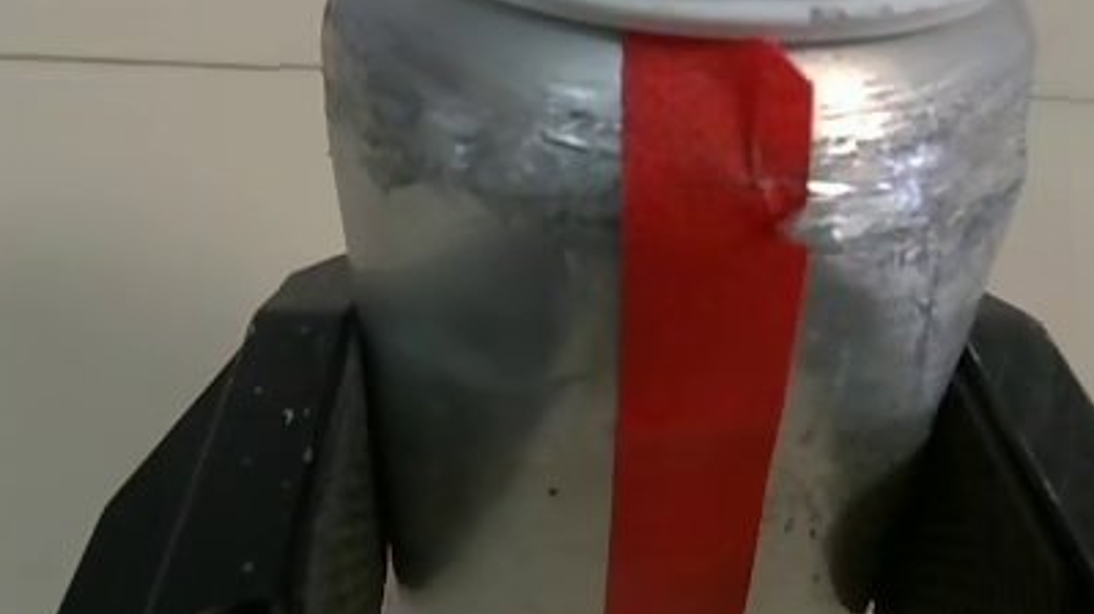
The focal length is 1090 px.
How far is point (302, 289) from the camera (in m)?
0.078
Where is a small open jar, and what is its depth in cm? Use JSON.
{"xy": [686, 379], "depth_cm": 6.1}
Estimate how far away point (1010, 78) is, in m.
0.062
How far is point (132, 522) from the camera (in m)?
0.062
